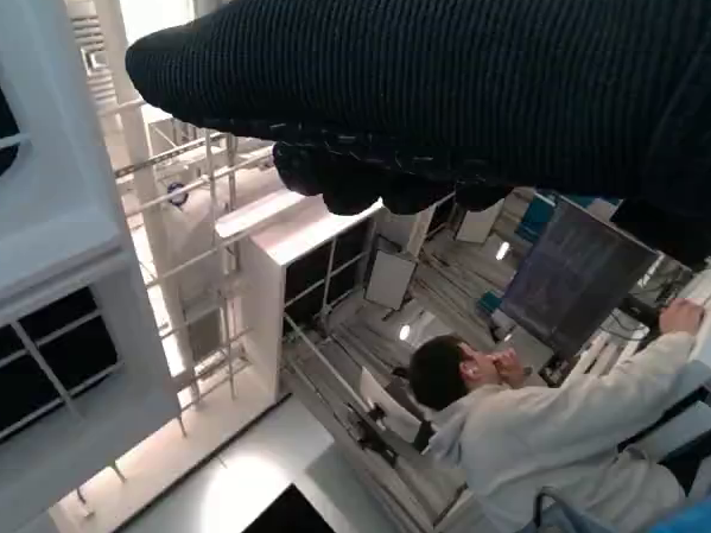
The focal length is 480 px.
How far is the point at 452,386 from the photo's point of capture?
121.7 centimetres

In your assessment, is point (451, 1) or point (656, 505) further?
point (656, 505)

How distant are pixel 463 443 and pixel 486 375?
19.6 cm

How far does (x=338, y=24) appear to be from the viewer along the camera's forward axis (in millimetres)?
67

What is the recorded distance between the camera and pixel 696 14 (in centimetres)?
4.9

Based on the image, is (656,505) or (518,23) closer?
(518,23)

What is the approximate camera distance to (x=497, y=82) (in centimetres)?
6.1

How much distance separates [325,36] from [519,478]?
1.116 metres

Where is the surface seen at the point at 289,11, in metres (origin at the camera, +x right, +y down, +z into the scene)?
(-0.010, -0.039, 0.072)

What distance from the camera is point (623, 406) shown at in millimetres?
941

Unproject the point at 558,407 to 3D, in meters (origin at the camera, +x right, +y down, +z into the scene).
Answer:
(0.419, 0.291, 0.990)

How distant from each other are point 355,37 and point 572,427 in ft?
3.493

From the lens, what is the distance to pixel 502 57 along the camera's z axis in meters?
0.059

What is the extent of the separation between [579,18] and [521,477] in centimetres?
111.5

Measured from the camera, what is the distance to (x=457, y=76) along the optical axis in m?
0.062

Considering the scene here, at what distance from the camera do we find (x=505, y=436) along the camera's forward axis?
102.5 centimetres

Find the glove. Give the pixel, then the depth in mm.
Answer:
(448, 82), 63 mm
